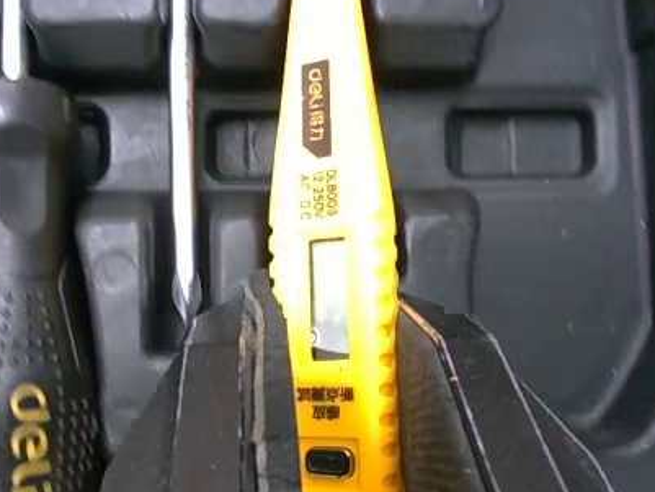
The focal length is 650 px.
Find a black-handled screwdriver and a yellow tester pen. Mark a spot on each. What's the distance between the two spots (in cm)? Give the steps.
Black-handled screwdriver: at (13, 394), depth ≈ 9.8 cm
Yellow tester pen: at (332, 221), depth ≈ 9.4 cm
Difference in the image plane ≈ 5.5 cm
Depth difference = 9.8 − 9.4 = 0.4 cm
Distance = √(difference in the image plane² + depth difference²) = √(5.5² + 0.4²) = 5.5 cm
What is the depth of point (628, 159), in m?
0.118
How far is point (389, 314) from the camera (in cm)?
9.2
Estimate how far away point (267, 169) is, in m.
0.120
